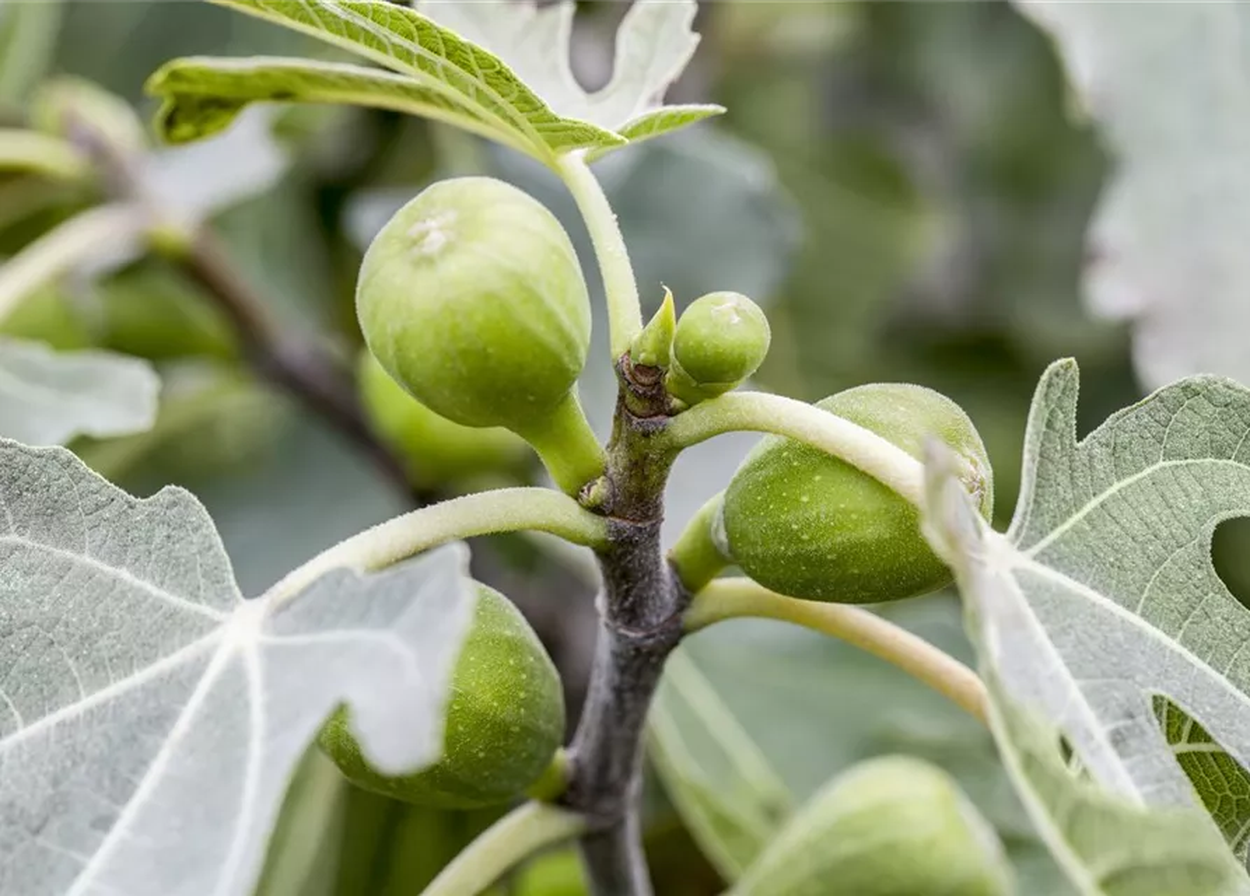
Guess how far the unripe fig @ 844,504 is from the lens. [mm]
303 mm.
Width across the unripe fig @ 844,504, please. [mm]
30 mm.
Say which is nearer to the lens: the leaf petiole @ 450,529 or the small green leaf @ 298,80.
The leaf petiole.
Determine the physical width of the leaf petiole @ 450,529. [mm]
6 mm.
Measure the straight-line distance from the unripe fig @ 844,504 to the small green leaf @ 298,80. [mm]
126 mm.
